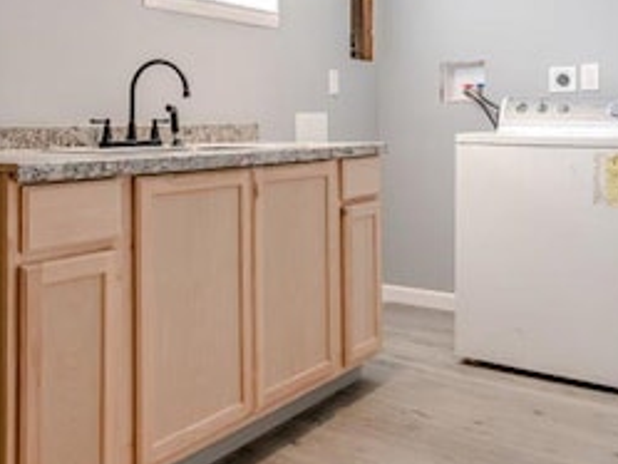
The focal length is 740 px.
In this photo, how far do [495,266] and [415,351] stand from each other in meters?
0.56

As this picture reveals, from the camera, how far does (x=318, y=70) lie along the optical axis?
3.60 meters

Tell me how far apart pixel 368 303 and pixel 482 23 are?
1.72 metres

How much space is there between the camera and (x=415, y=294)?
13.4 feet

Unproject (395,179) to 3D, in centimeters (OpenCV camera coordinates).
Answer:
(48, -29, 405)

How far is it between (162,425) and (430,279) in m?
2.38

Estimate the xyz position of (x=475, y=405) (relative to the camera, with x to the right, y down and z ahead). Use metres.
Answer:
(0.58, 0.60, 2.64)

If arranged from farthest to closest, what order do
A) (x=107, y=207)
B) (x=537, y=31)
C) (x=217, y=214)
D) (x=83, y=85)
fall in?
(x=537, y=31), (x=83, y=85), (x=217, y=214), (x=107, y=207)

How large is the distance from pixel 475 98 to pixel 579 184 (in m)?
1.10

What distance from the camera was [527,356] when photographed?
115 inches

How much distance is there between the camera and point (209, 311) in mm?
2007

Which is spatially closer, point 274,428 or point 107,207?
point 107,207

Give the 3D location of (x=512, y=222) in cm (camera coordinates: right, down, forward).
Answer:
(80, -4, 290)

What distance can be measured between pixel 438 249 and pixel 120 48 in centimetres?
211

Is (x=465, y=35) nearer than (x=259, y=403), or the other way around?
(x=259, y=403)

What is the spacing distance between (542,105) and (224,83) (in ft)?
4.65

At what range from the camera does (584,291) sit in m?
2.77

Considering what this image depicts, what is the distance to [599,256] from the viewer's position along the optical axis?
8.93 ft

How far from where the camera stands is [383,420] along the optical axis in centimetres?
251

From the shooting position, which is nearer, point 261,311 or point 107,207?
point 107,207

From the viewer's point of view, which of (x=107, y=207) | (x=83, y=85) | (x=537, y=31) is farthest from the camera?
(x=537, y=31)

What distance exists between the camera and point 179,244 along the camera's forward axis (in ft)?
6.20

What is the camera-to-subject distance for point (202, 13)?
287 centimetres
